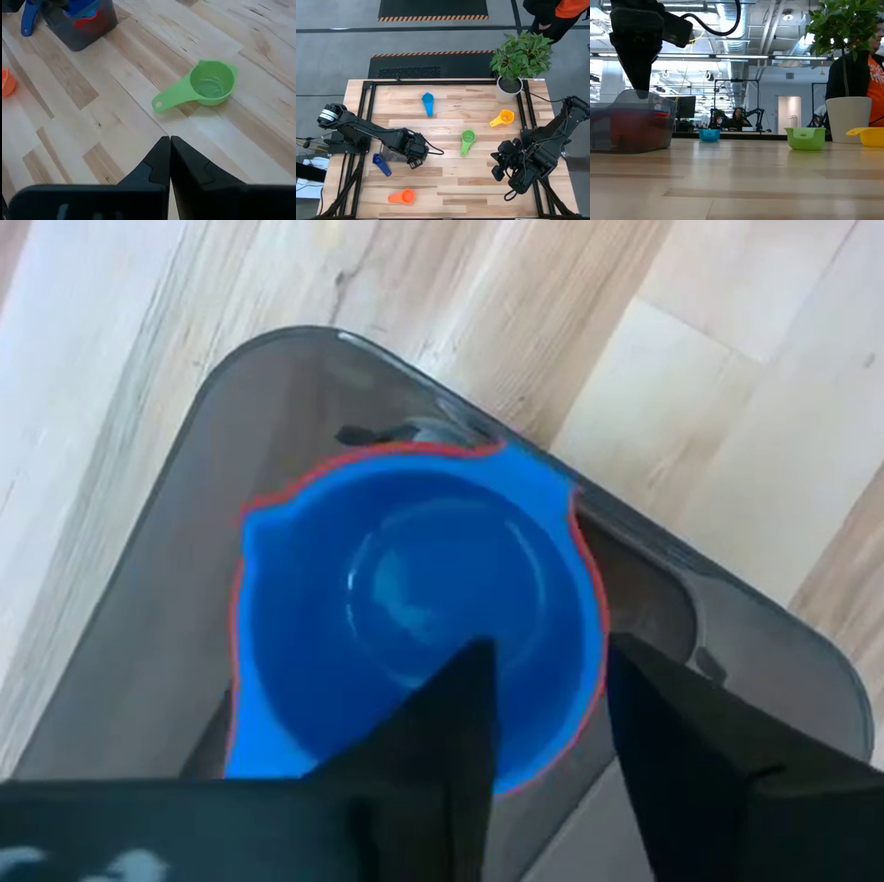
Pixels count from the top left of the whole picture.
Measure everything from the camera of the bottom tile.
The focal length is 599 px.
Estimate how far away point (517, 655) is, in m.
0.177
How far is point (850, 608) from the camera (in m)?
0.181
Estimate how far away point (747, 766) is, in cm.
6.0
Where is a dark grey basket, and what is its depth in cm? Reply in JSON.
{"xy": [178, 512], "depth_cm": 19.6}
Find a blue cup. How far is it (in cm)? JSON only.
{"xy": [390, 618], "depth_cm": 17.9}
